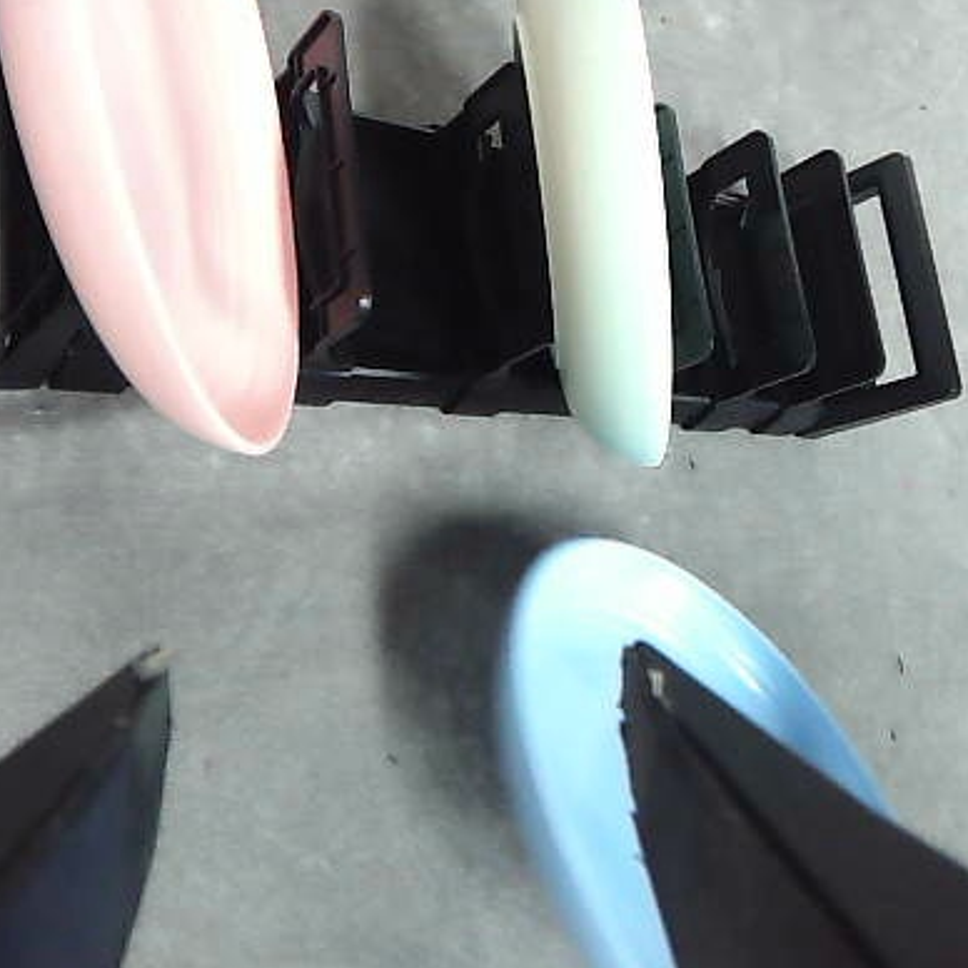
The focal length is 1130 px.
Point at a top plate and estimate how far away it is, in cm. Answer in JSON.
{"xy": [582, 28], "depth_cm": 31.7}
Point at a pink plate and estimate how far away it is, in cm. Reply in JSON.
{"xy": [138, 71], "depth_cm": 30.3}
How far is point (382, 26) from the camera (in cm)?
48.6
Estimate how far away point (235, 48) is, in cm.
35.2
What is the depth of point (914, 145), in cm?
68.8
